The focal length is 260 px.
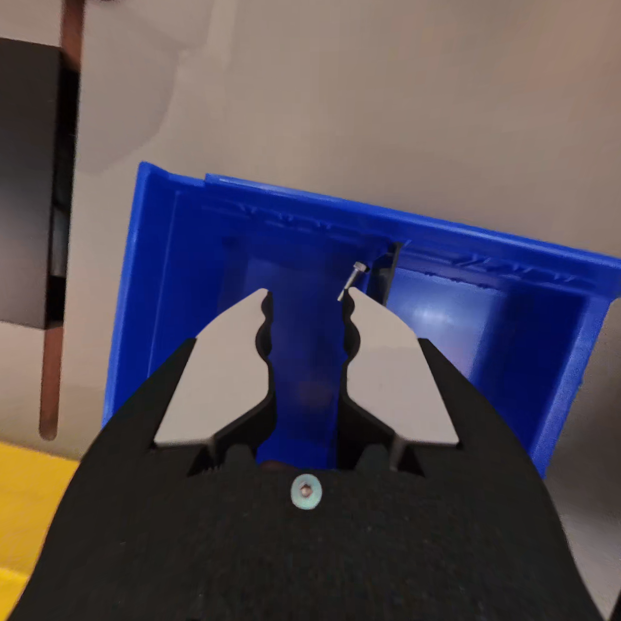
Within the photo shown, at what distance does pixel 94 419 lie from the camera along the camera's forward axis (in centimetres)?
26.8

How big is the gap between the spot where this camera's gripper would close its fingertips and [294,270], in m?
0.094

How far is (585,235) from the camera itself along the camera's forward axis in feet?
0.700

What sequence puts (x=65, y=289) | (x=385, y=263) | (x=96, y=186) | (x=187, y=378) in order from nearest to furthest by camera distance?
(x=187, y=378), (x=385, y=263), (x=96, y=186), (x=65, y=289)

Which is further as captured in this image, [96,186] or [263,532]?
[96,186]

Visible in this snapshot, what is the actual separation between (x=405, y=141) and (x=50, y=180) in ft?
1.053

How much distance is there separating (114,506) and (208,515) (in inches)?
0.81

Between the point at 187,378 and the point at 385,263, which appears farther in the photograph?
the point at 385,263

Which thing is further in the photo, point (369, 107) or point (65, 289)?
point (65, 289)

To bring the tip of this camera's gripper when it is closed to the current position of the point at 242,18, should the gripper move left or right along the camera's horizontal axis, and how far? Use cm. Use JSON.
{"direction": "left", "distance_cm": 5.4}

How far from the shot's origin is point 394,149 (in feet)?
0.712

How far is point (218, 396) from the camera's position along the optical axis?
0.072 m

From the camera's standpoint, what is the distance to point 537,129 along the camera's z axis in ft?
0.678

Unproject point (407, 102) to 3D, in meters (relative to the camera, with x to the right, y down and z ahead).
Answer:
(0.079, -0.170, 0.212)

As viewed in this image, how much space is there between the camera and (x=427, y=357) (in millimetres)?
85

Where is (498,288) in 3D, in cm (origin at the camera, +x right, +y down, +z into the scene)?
(15.7, -1.8, 21.7)

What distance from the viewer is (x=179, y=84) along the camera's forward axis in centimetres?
22.4

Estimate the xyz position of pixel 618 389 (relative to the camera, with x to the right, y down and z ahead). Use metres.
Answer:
(0.267, 0.068, 0.226)

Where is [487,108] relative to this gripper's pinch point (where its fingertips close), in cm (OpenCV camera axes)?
(14.2, -15.1, 6.5)

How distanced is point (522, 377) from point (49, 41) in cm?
49.2

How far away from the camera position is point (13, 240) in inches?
9.89

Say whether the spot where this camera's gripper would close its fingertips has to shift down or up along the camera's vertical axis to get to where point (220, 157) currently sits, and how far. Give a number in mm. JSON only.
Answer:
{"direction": "up", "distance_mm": 124}

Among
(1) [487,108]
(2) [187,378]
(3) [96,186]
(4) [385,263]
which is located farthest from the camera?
(3) [96,186]

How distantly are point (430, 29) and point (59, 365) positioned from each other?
451 millimetres

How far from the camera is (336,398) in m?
0.244

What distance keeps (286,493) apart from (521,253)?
0.497 feet

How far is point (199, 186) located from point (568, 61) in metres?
0.292
